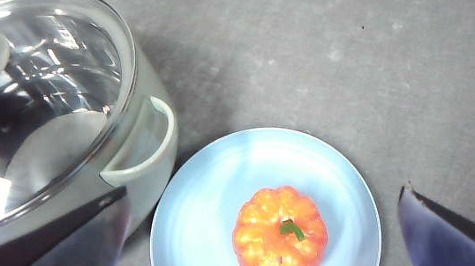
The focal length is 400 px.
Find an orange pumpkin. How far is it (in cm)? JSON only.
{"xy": [280, 236], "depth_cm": 30.9}
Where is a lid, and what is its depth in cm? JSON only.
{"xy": [55, 51], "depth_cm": 38.1}
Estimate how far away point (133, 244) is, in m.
0.37
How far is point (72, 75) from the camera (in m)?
0.40
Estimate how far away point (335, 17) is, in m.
0.51
